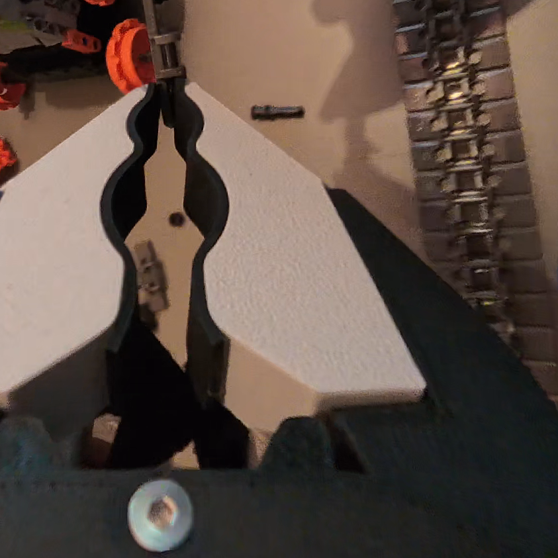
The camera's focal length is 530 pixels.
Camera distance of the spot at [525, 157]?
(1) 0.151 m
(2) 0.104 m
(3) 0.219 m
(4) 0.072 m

3

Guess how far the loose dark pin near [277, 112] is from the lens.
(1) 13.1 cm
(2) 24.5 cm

2

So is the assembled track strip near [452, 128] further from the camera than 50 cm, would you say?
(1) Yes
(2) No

2

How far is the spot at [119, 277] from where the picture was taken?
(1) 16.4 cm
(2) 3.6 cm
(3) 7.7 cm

3

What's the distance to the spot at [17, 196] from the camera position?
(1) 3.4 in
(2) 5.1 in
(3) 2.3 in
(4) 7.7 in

1

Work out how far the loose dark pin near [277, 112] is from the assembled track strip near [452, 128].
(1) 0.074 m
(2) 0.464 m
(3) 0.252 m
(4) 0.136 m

1

